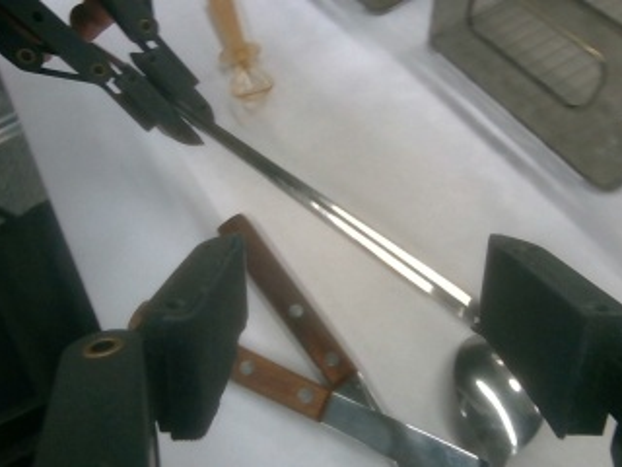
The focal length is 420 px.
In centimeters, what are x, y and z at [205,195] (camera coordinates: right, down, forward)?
(-5.8, -2.1, 23.6)

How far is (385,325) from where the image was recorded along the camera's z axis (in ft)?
0.634

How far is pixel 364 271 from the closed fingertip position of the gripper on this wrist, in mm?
96

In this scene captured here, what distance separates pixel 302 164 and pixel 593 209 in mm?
155

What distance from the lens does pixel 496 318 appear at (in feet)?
0.310

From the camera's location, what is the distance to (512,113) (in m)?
0.240

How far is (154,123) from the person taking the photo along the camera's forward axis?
18.7 centimetres

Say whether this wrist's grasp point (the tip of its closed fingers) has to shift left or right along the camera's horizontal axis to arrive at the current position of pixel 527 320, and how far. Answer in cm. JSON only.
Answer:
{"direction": "right", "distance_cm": 3.1}

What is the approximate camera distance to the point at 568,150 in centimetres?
21.7

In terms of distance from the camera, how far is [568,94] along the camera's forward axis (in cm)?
19.9

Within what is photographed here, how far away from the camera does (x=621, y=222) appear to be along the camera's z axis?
206 mm

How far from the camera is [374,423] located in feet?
0.550

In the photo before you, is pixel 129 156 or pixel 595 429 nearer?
pixel 595 429

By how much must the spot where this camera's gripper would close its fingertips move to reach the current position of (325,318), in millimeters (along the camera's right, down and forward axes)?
(-6, 33, 86)

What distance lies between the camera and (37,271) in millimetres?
285

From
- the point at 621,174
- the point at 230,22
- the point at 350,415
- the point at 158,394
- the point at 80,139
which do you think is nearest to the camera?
the point at 158,394

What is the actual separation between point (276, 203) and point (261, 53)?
0.399 feet

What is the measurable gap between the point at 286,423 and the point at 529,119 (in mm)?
201

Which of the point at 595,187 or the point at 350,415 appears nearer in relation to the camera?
the point at 350,415

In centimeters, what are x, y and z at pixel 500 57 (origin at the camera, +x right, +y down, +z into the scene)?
(10.3, -9.6, 22.6)

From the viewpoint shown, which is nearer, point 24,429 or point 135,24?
point 135,24

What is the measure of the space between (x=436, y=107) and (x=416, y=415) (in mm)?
173

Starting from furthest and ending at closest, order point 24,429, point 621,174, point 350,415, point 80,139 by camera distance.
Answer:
point 80,139 → point 24,429 → point 621,174 → point 350,415

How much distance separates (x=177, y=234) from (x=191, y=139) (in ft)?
0.181

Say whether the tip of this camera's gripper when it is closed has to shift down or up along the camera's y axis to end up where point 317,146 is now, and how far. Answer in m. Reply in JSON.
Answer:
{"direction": "up", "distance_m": 0.057}

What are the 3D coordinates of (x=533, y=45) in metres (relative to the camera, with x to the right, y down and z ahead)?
(0.109, -0.092, 0.203)

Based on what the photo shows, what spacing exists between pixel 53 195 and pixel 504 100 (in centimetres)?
26.5
